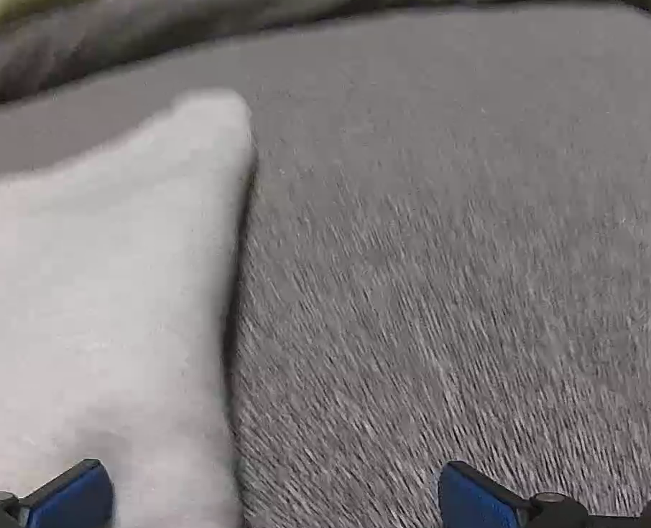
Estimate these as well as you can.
Camera-to-grey ribbed bedcover at pixel x=521, y=268 range? -> Close to 25.1cm.
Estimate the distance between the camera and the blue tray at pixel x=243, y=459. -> This photo doesn't show any blue tray.
